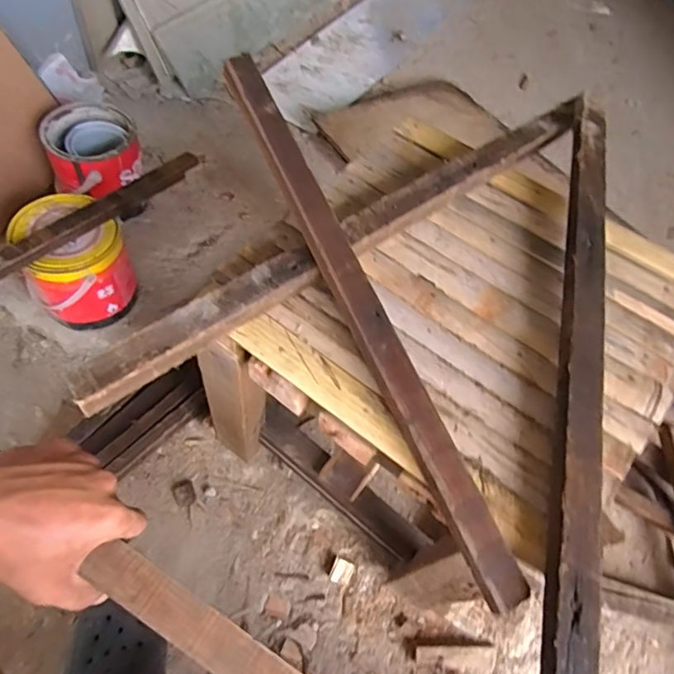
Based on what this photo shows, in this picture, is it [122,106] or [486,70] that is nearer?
[122,106]

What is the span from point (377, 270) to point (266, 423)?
31.3cm

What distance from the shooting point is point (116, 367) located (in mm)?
386

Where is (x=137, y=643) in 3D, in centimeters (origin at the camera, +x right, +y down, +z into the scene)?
(-24.0, 36.8, 62.3)

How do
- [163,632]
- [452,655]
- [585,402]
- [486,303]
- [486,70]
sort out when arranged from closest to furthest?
1. [163,632]
2. [585,402]
3. [486,303]
4. [452,655]
5. [486,70]

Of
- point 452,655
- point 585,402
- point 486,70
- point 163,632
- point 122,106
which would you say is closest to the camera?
point 163,632

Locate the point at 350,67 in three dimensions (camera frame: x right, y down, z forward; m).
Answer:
(0.035, -0.699, 1.343)

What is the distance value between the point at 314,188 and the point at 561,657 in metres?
0.404

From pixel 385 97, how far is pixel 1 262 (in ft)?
3.126

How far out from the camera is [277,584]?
2.420 ft

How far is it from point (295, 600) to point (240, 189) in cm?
77.0

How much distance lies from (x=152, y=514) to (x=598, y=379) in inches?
24.63

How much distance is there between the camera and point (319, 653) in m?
0.702

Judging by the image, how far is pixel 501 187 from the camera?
1.894 ft

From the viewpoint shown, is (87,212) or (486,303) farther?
(87,212)

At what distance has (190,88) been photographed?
118.8 centimetres

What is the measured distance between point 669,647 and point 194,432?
2.436 ft

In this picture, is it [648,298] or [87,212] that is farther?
[87,212]

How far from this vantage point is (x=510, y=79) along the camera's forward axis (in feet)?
4.593

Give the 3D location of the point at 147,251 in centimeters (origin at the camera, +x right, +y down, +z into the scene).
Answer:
(-35.0, -15.8, 95.7)

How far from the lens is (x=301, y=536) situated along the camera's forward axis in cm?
76.8

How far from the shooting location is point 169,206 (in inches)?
40.24

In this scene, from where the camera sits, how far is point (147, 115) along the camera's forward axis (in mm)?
1193
